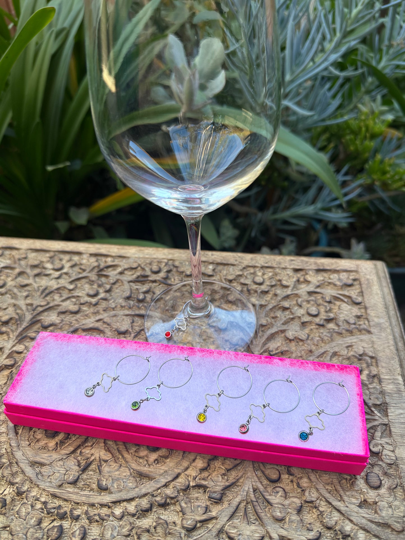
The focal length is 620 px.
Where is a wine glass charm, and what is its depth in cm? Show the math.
Position in the image: (110, 379)
Edges: (84, 393), (150, 357)
Size in the image = sqrt((150 - 84)**2 + (393 - 357)**2) = 75 px
Real size ~ 4.4 cm
Depth = focal length * real size / size in the image = 620 * 4.4 / 75 = 36.4 cm
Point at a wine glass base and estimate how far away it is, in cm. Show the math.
Position in the image: (206, 326)
Edges: (145, 316), (255, 319)
Size in the image = sqrt((255 - 145)**2 + (319 - 316)**2) = 110 px
Real size ~ 7.7 cm
Depth = focal length * real size / size in the image = 620 * 7.7 / 110 = 43.4 cm
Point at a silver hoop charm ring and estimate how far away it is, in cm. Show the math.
Position in the image: (337, 384)
Edges: (323, 382), (341, 414)
Size in the image = sqrt((341 - 323)**2 + (414 - 382)**2) = 37 px
Real size ~ 2.1 cm
Depth = focal length * real size / size in the image = 620 * 2.1 / 37 = 35.2 cm
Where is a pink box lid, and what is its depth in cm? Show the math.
Position in the image: (182, 405)
Edges: (17, 375), (363, 418)
Size in the image = sqrt((363 - 17)**2 + (418 - 375)**2) = 349 px
Real size ~ 20.0 cm
Depth = focal length * real size / size in the image = 620 * 20.0 / 349 = 35.5 cm
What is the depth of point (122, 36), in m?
0.32
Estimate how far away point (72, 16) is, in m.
0.62
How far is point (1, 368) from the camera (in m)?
0.41
